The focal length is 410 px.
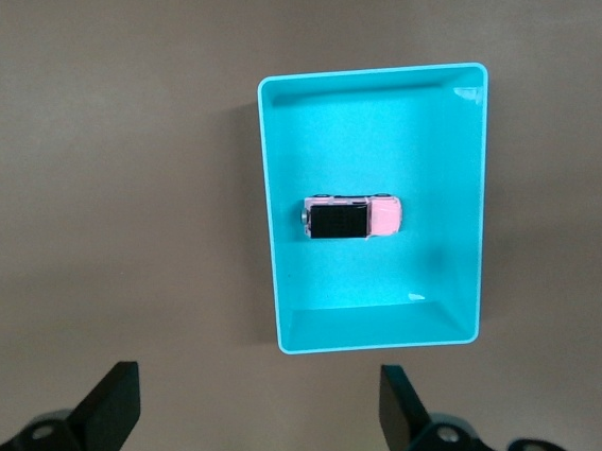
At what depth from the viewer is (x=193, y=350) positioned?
605 mm

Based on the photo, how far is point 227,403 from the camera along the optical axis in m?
0.626

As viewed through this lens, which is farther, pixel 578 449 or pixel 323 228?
pixel 578 449

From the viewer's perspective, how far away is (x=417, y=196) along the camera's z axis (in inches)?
22.07

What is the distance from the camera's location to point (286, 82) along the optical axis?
0.451 meters

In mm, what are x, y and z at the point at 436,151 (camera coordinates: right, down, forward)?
(176, -97, 537)

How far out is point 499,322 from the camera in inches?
23.77

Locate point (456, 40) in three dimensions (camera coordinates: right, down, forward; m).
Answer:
(0.194, -0.232, 0.515)

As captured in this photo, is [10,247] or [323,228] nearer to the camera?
[323,228]

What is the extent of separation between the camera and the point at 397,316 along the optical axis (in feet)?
1.854

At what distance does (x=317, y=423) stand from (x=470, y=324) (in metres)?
0.294

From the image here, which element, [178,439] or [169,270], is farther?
[178,439]

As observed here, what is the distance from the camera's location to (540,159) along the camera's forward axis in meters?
0.551

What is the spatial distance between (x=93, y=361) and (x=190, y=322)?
0.535 feet

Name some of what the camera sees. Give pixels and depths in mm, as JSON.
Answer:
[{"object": "bin", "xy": [373, 73], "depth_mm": 434}, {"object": "jeep", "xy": [353, 217], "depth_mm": 518}]

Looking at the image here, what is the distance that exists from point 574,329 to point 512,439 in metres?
0.201

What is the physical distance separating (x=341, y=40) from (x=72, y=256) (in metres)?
0.466

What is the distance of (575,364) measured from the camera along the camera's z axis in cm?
62.2
